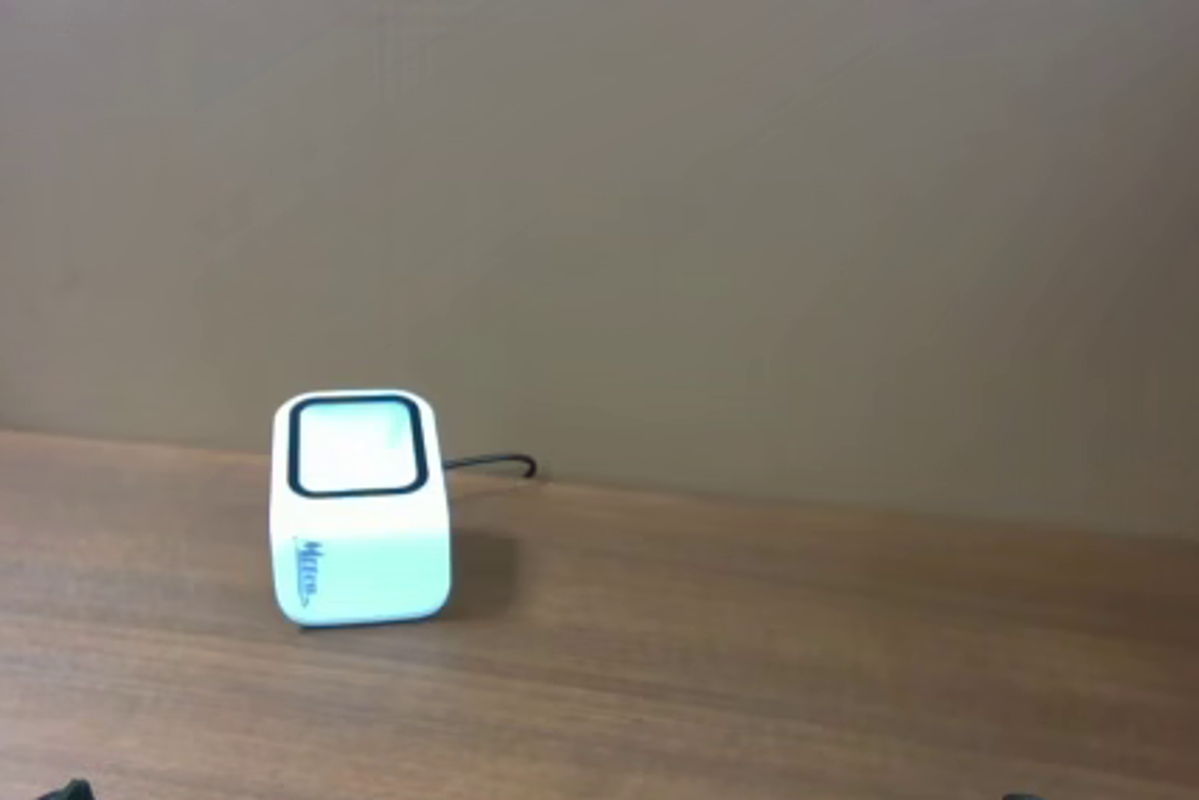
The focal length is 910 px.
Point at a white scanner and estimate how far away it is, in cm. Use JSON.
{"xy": [363, 534], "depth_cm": 45.3}
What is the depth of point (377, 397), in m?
0.525
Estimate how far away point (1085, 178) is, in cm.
51.1
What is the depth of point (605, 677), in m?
0.439
